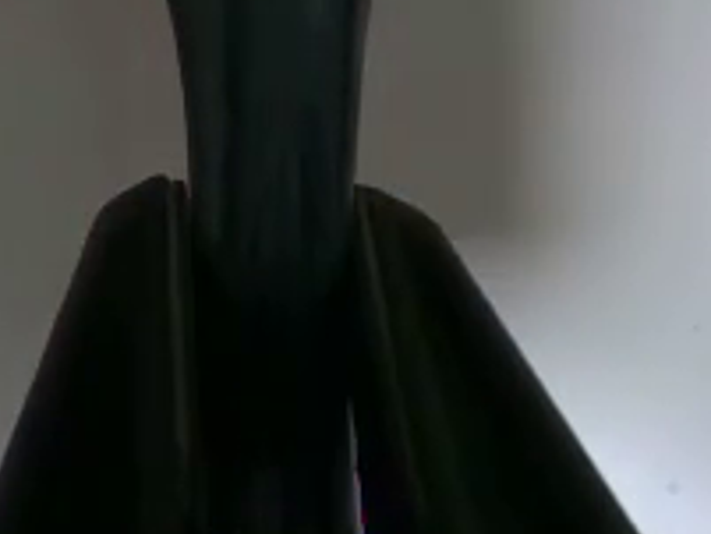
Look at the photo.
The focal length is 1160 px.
- the spot at <26, 263> z-depth: 16.9 centimetres
- camera-to-spot at <422, 51> distance: 17.1 centimetres
- depth to the spot at <461, 139>: 17.6 centimetres
- depth reading for the spot at <695, 79>: 17.8 centimetres
- the spot at <507, 270> observed depth: 18.2 centimetres
